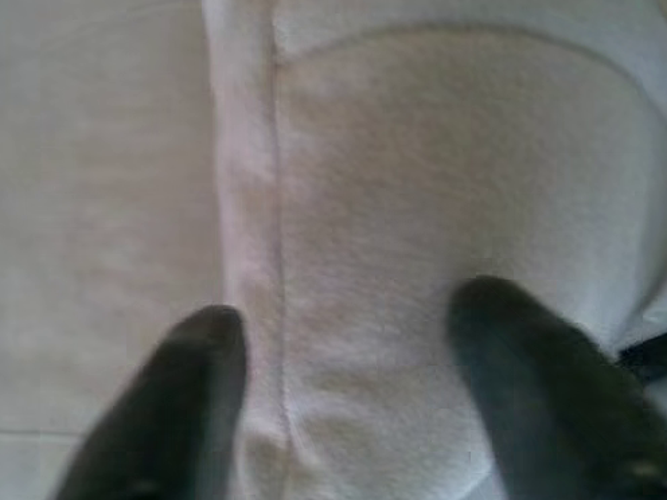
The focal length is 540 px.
> Is the separation between the point at (261, 97) and the camera under 3.1 inches?
No.
> Work out how far the point at (498, 106) is from the point at (58, 307). Roughly is fine.
About 12 inches.
> Which is further into the scene, the point at (58, 307) or the point at (424, 452)?
The point at (58, 307).
> camera to the point at (402, 420) distance pls
Roughly is fine.
About 4 inches.
